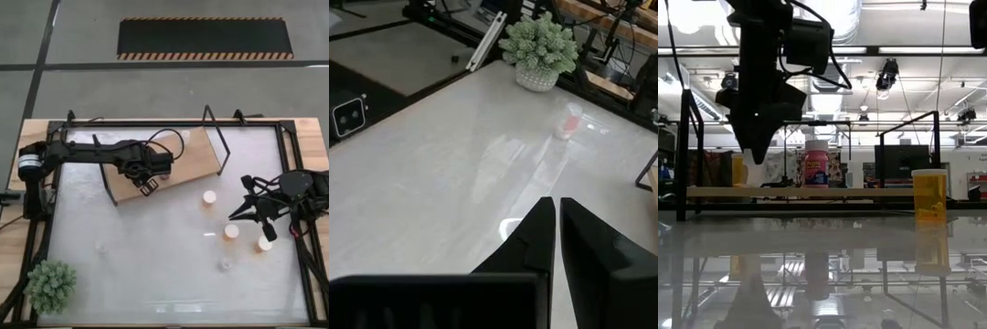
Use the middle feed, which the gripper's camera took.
Input: More than 30 inches between the camera and the pinkish bottle located at (566, 123)? True or false?
Output: False.
Input: how far past the spot at (427, 162) is the spot at (591, 128), depth-wise
In inches, please.
Output: Depth difference is 6.3 inches.
Input: Depth check: which is nearer the camera, the spot at (516, 32) or the spot at (646, 45)?
Output: That's the spot at (516, 32).
Input: If you measured straight from the spot at (632, 104) to the spot at (501, 161) with a ruler, what would you get (inches)?
Output: roughly 15.2 inches
Input: If I'm looking through this camera, how far away is the spot at (358, 88) (inches)?
Output: Approximately 83.0 inches.
